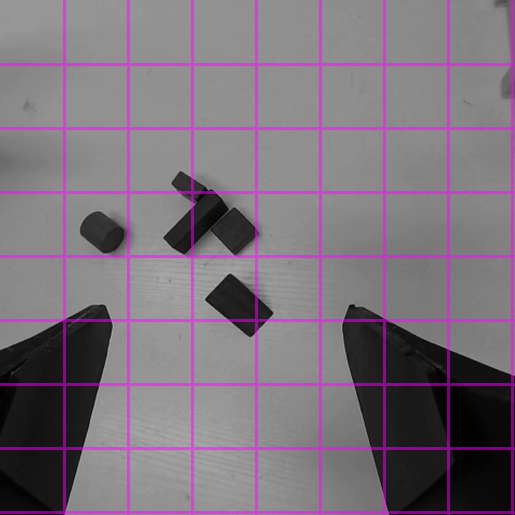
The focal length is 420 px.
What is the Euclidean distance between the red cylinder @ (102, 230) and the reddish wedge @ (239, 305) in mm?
The 3D distance between the red cylinder @ (102, 230) and the reddish wedge @ (239, 305) comes to 140 millimetres.

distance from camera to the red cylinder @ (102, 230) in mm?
In this image, the depth of the red cylinder @ (102, 230) is roughly 377 millimetres.

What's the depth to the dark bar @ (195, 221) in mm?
In this image, the depth of the dark bar @ (195, 221) is roughly 358 millimetres.

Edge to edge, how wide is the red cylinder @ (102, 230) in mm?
The real width of the red cylinder @ (102, 230) is roughly 39 millimetres.

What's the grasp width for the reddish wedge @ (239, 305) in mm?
The width of the reddish wedge @ (239, 305) is 30 millimetres.

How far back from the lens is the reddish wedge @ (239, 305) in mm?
Measured from the camera, the reddish wedge @ (239, 305) is 344 millimetres away.

